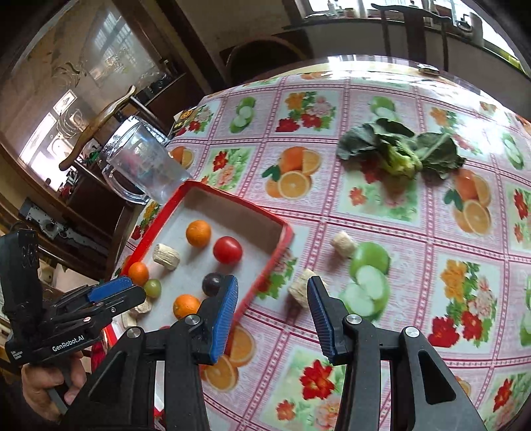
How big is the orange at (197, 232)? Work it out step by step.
Physical size ≈ 3.5 cm
Edges: (195, 246), (201, 219)
Size in pixels = sqrt((201 - 195)^2 + (246 - 219)^2) = 28 px
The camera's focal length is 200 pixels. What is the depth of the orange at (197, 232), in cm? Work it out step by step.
Distance = focal length * physical size / size in pixels = 200 * 3.5 / 28 = 25.0 cm
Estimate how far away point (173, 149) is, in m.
0.37
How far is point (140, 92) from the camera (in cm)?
89.4
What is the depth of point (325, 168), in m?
0.25
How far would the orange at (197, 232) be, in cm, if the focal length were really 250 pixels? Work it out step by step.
Distance = focal length * physical size / size in pixels = 250 * 3.5 / 28 = 31.2 cm
